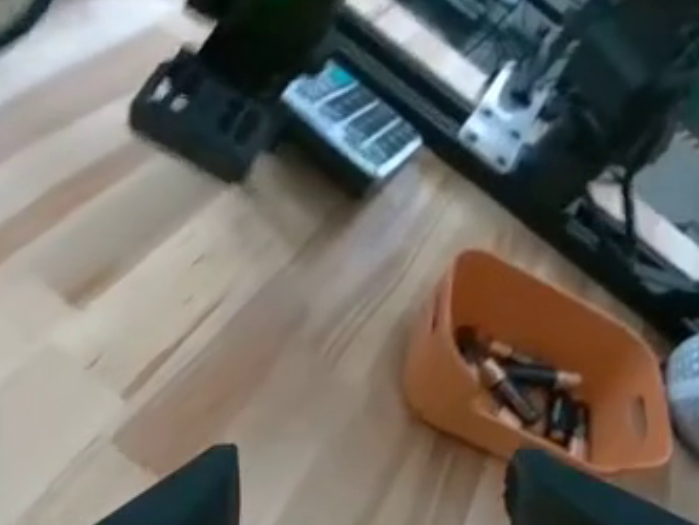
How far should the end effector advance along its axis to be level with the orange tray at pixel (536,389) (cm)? ~30.9 cm.
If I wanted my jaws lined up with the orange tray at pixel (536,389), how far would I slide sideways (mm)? 128 mm to the right.
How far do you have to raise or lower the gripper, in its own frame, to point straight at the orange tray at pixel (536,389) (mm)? 110 mm down.
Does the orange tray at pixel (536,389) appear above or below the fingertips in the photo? Above.
